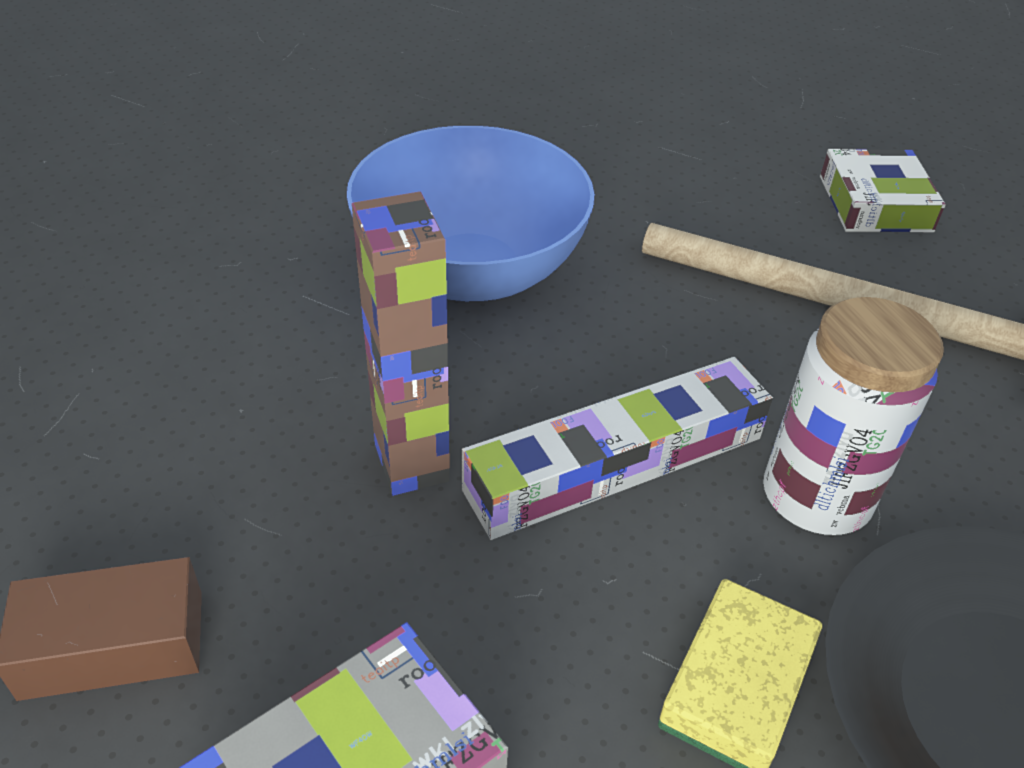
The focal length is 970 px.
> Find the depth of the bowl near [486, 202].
31.8 inches.
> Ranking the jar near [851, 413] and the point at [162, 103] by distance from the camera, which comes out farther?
The point at [162, 103].
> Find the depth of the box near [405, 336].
20.4 inches.
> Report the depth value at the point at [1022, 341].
27.6 inches.
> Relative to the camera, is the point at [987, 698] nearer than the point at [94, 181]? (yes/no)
Yes.
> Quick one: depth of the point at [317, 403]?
26.1 inches.
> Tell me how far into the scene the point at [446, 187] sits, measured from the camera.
31.7 inches.
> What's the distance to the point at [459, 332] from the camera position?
28.3 inches.
